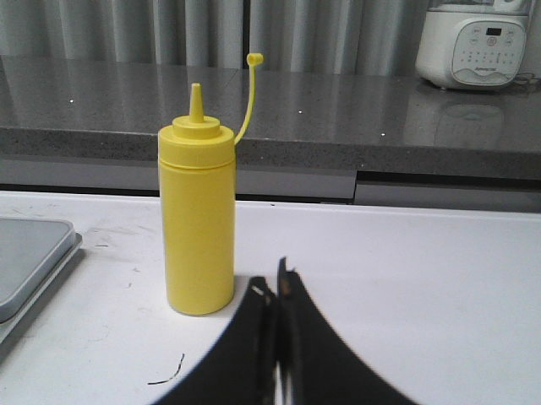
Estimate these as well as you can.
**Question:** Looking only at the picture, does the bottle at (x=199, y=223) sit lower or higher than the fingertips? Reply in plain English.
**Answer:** The bottle at (x=199, y=223) is higher in the picture.

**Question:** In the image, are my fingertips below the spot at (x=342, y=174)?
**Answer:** Yes.

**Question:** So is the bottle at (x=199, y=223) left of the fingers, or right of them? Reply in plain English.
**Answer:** Left, as far as I can tell.

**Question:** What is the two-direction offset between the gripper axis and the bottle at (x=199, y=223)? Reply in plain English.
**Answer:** It's 6 cm left and 7 cm down in the gripper's frame.

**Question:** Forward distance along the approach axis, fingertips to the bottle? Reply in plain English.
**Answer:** The bottle is 21 cm ahead.

